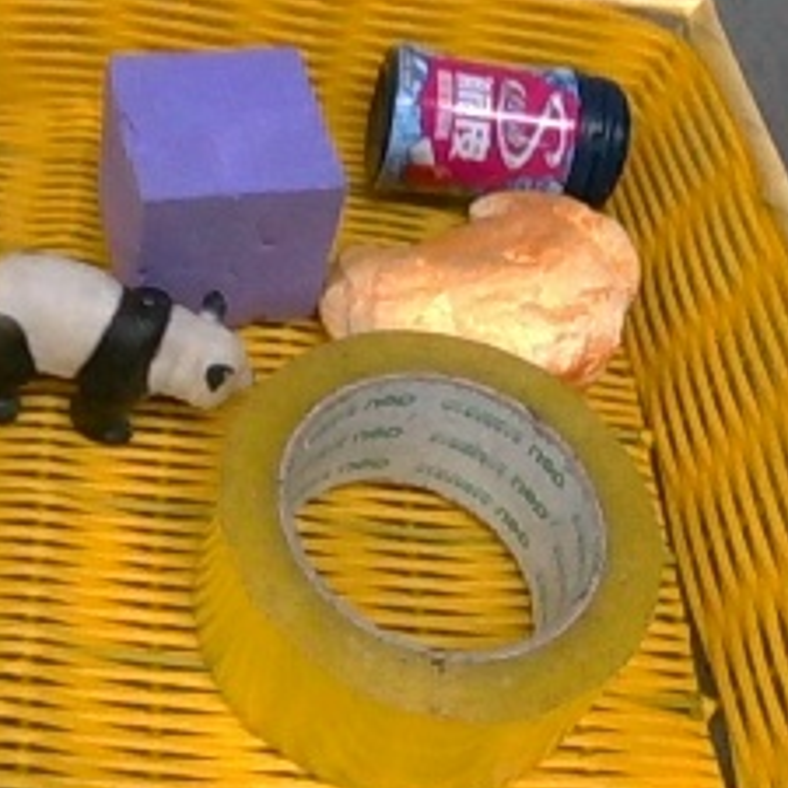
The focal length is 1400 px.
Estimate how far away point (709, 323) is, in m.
0.424
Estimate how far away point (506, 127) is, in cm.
44.3
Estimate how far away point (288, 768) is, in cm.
33.8
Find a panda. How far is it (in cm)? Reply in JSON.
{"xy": [50, 313], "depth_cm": 36.3}
